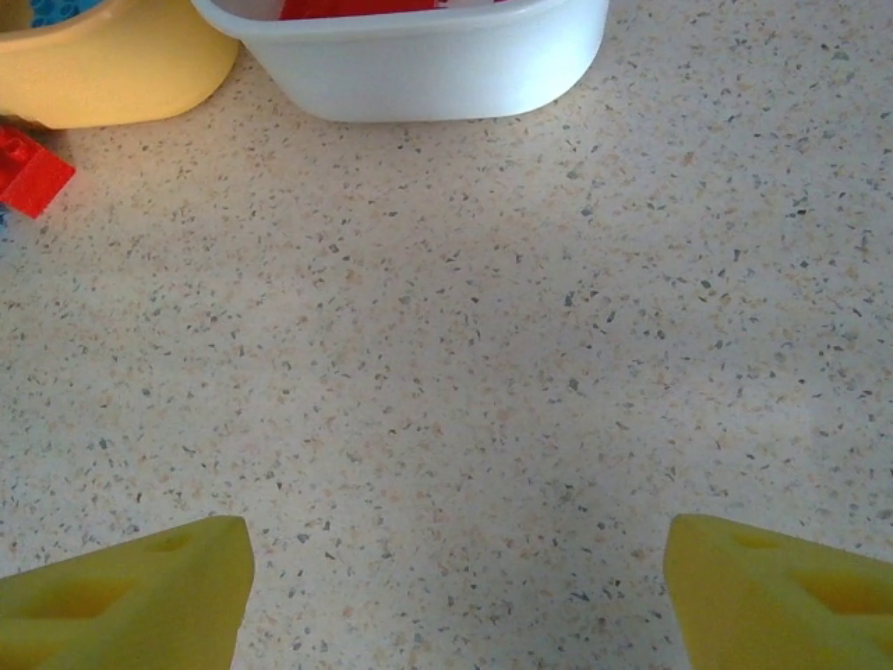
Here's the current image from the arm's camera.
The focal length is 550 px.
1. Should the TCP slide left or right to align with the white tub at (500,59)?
That's right.
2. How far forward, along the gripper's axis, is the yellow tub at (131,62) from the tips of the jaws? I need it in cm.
I'd say 17.2 cm.
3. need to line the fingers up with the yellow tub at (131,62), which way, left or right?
For the yellow tub at (131,62), it's left.
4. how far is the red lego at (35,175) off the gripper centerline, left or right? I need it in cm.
Estimate: 19.8 cm left.
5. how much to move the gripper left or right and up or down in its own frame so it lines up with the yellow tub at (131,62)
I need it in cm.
Go 12.8 cm left and 7.6 cm up.
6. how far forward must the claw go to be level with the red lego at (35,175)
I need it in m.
Around 0.195 m to go.
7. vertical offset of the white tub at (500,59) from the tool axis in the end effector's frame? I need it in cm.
Move the gripper 7.6 cm up.
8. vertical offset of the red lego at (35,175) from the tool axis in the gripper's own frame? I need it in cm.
It's 2.9 cm up.
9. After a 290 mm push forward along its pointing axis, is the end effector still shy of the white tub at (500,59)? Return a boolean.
False
